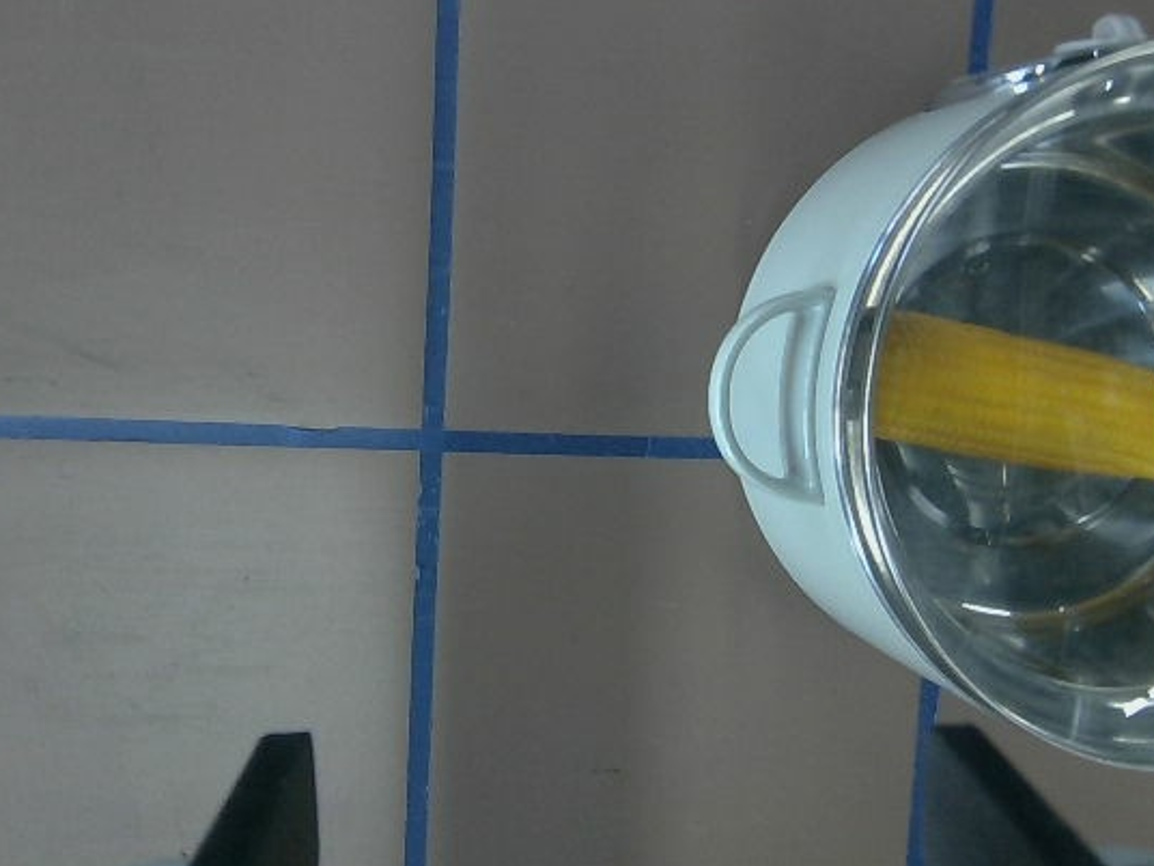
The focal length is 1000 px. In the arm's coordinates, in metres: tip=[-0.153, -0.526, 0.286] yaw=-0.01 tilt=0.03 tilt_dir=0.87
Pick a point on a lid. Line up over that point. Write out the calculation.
Lid: at (1028, 362)
Where the gripper would land: (549, 468)
Error right in the picture ~ 0.191 m
Error up in the picture ~ 0.048 m
Picture right, in the arm's axes = (cos(yaw), sin(yaw)) = (cos(-0.01), sin(-0.01)) = (1.000, -0.010)
Picture up, in the arm's axes = (-sin(yaw), cos(yaw)) = (0.010, 1.000)
Move = error right * picture right + error up * picture up = 0.191 * (1.000, -0.010) + 0.048 * (0.010, 1.000) = (0.191, 0.046) m
Goal = tip + move = (-0.153, -0.526) + (0.191, 0.046) = (0.038, -0.480) m
Length of the move = sqrt(0.191**2 + 0.046**2) = 0.196 m
Lined up before moving (within 0.02 m)? 0.196 >= 0.02, so no
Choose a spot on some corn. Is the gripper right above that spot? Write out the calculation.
Corn: at (980, 390)
Where the gripper would land: (549, 468)
Error right in the picture ~ 0.171 m
Error up in the picture ~ 0.038 m
Picture right, in the arm's axes = (cos(yaw), sin(yaw)) = (cos(-0.01), sin(-0.01)) = (1.000, -0.010)
Picture up, in the arm's axes = (-sin(yaw), cos(yaw)) = (0.010, 1.000)
Move = error right * picture right + error up * picture up = 0.171 * (1.000, -0.010) + 0.038 * (0.010, 1.000) = (0.171, 0.036) m
Goal = tip + move = (-0.153, -0.526) + (0.171, 0.036) = (0.018, -0.490) m
Length of the move = sqrt(0.171**2 + 0.036**2) = 0.175 m
Lined up (within 0.02 m)? 0.175 >= 0.02, so no
